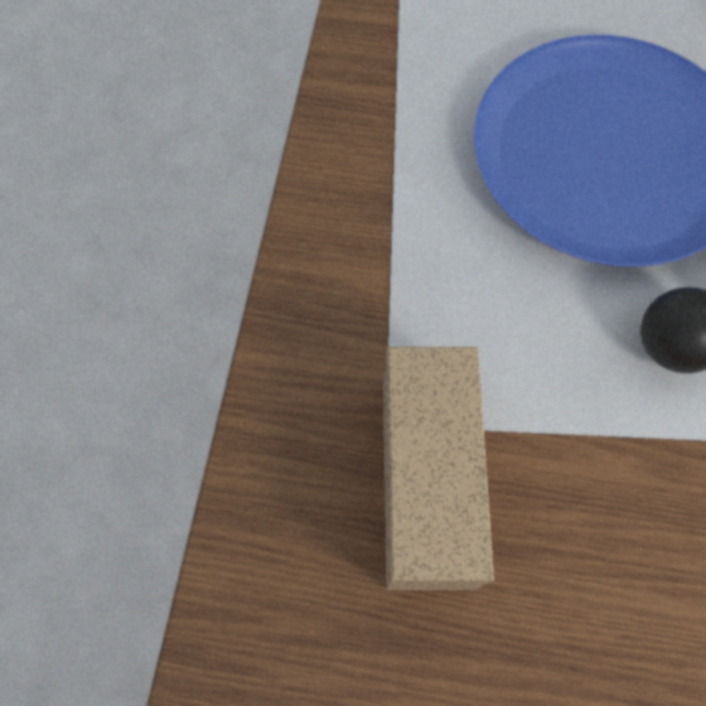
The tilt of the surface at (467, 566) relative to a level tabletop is 0 deg.
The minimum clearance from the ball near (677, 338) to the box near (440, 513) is 83 millimetres.
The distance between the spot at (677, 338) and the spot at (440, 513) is 135 millimetres.
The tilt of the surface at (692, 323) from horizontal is 22 deg.
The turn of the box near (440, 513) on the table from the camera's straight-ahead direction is 0 deg.
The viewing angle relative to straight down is 22 deg.
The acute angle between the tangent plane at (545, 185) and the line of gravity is 90 deg.
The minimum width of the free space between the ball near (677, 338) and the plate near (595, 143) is 19 millimetres.
